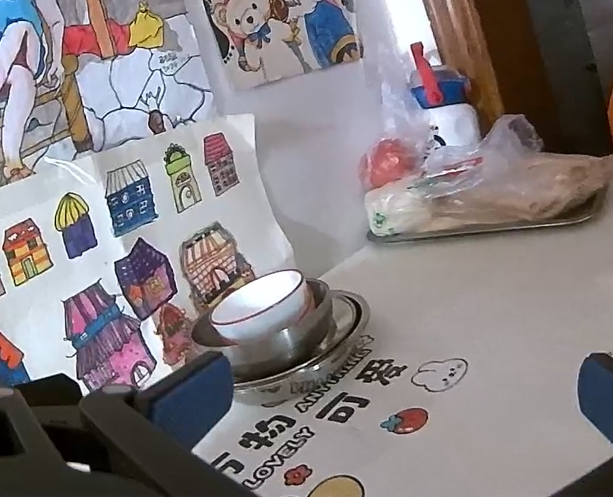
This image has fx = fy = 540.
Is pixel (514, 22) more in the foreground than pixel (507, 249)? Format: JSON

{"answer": false}

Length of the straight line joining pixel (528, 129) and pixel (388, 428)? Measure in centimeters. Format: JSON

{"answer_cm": 48.3}

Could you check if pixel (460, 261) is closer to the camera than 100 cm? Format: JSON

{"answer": true}

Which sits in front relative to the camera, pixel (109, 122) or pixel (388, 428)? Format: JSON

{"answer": "pixel (388, 428)"}

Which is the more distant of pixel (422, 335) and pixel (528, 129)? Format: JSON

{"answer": "pixel (528, 129)"}

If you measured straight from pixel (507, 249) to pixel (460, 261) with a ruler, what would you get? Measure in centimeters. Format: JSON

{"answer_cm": 5.2}

